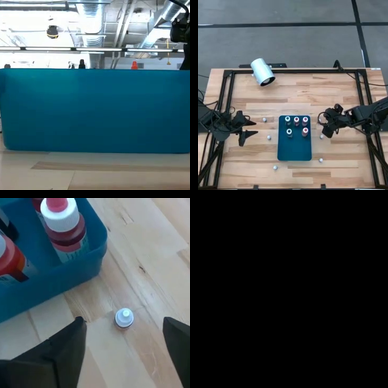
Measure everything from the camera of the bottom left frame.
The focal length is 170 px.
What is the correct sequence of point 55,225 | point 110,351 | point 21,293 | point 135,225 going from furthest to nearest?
point 135,225
point 110,351
point 21,293
point 55,225

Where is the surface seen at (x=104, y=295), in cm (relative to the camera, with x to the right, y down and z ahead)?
(1.2, 0.3, 20.6)

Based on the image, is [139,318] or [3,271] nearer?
[3,271]

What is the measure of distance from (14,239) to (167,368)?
0.804 feet

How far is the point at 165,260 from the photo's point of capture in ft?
0.700

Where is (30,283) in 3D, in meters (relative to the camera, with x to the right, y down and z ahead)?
(-0.053, -0.008, 0.147)

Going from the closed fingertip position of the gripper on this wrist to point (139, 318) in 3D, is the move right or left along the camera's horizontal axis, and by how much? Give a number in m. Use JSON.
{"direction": "right", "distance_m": 0.032}

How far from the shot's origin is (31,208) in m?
0.258

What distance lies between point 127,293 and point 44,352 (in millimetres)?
152

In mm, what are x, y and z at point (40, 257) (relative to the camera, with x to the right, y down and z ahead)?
(-70, -46, 229)

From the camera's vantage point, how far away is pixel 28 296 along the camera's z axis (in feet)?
0.561

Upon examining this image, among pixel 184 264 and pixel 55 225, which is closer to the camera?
pixel 55 225

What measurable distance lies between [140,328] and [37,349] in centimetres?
14.3

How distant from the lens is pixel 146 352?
0.592 feet

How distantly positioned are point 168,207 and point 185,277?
0.111 meters

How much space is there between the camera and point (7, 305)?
0.546 feet

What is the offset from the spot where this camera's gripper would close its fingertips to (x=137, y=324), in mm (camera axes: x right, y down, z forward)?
(28, 17, 83)

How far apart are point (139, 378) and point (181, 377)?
10.2 centimetres

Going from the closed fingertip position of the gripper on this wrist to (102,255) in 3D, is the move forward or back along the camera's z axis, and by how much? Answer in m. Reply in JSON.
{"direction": "forward", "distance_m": 0.056}

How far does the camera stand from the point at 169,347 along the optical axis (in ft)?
0.305

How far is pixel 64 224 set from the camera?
0.130 m

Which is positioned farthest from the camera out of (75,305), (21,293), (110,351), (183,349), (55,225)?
(75,305)

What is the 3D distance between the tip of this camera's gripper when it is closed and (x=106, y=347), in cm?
8.8

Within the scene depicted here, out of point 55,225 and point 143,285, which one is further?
point 143,285

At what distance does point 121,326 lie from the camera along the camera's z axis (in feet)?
0.546

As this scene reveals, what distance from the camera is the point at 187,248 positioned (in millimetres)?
216

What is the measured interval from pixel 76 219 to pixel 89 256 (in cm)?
3.2
